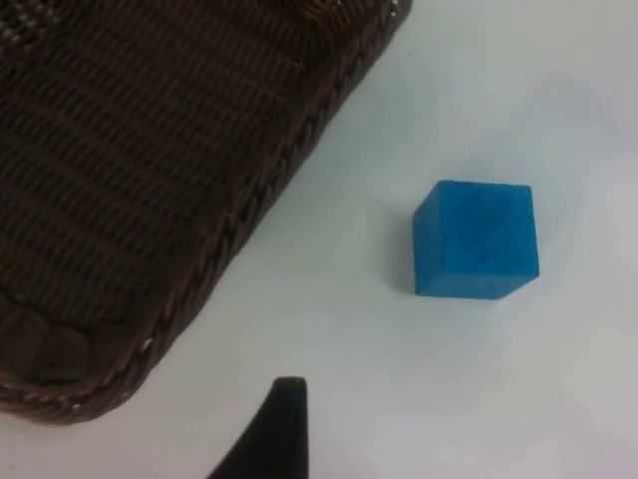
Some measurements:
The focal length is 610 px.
front-most of the spot at pixel 370,72, the blue cube @ 477,239: the blue cube @ 477,239
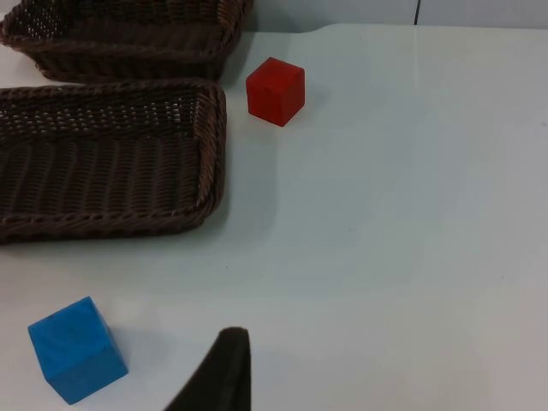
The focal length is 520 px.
front-most of the red cube @ 276,90, the blue cube @ 76,349: the blue cube
